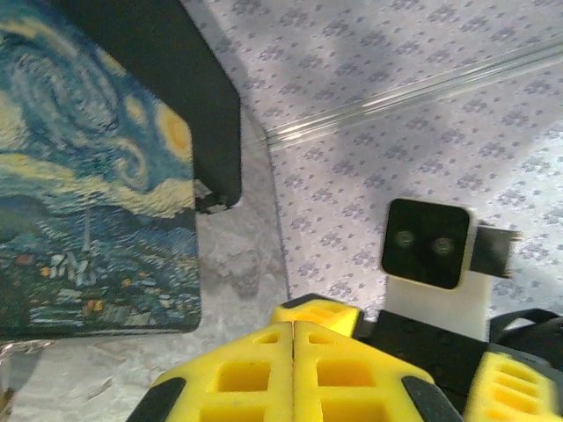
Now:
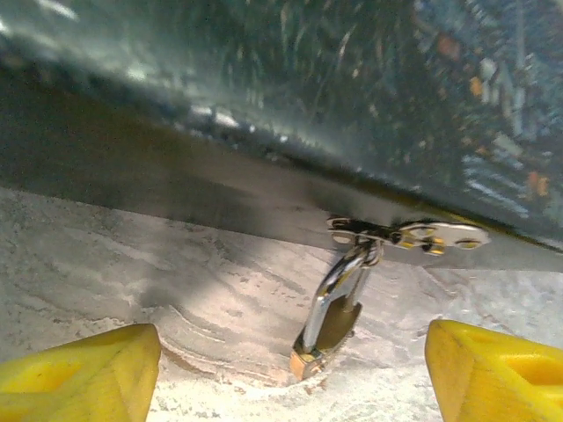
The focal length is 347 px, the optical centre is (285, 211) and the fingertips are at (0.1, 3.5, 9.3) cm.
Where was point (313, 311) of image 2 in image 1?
out of view
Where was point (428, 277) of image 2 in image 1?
[98, 351]
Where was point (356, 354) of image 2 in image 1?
out of view
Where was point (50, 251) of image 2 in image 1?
out of view
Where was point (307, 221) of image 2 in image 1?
out of view
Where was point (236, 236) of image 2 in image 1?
out of view
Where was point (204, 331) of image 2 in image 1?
out of view
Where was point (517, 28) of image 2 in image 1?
[84, 230]
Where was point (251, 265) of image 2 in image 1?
out of view
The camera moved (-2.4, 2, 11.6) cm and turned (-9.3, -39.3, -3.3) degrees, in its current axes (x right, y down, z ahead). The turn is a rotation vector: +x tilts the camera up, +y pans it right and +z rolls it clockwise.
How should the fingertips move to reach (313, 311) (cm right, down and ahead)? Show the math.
Match in image 1: out of view, so can't triangulate
Depth ~ 9.2 cm
Right of the camera = (x - centre x) * depth / focal length = (313 - 285) * 9.2 / 347 = 0.7 cm
Down from the camera = (y - centre y) * depth / focal length = (311 - 211) * 9.2 / 347 = 2.7 cm
Offset = (right, down, depth) - fingertips = (0.7, 2.7, 9.2) - (0.1, 3.5, 9.3) = (0.6, -0.8, -0.1) cm
Between the fingers? yes
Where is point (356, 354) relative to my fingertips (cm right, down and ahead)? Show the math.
Match in image 1: out of view, so can't triangulate
Depth ~ 15.6 cm
Right of the camera = (x - centre x) * depth / focal length = (356 - 285) * 15.6 / 347 = 3.2 cm
Down from the camera = (y - centre y) * depth / focal length = (354 - 211) * 15.6 / 347 = 6.4 cm
Offset = (right, down, depth) - fingertips = (3.2, 6.4, 15.6) - (0.1, 3.5, 9.3) = (3.1, 2.9, 6.3) cm
Between the fingers? no
